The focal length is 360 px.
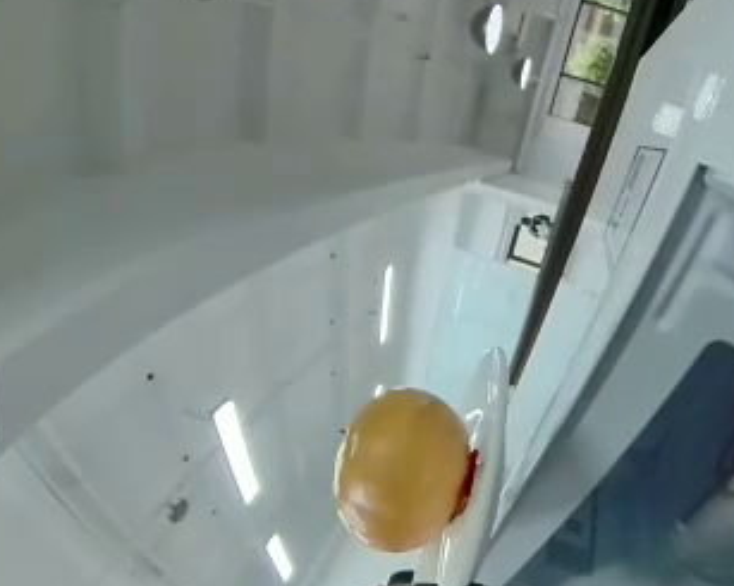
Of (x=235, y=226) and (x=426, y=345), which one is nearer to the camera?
(x=235, y=226)

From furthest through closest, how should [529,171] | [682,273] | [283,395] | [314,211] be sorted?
1. [529,171]
2. [283,395]
3. [314,211]
4. [682,273]

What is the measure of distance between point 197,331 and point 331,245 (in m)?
1.99

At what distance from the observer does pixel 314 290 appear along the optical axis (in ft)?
14.71

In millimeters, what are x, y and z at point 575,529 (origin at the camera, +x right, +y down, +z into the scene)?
(216, 244, 280)

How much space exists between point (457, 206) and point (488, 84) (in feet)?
6.26

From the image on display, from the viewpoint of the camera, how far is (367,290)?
5247mm

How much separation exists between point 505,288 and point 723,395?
16.222ft

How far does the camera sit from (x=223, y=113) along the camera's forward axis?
280.0 cm

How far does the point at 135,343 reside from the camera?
1174 millimetres

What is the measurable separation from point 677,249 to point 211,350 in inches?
141.99

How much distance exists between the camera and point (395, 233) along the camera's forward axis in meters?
5.24

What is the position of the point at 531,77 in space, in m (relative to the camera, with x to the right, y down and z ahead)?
(2.184, -3.298, 4.887)

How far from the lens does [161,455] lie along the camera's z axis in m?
2.87

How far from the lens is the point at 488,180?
4.91 meters

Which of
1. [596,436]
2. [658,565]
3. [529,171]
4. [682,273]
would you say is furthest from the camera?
[529,171]

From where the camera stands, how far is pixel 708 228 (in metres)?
0.07

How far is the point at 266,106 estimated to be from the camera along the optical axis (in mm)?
3082

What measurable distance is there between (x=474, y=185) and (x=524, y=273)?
1382 millimetres

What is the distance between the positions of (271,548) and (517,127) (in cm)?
687.8

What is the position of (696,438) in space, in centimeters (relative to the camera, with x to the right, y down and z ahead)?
(32.9, 12.7, 24.4)

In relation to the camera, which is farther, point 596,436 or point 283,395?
point 283,395

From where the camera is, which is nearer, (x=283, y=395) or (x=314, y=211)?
(x=314, y=211)
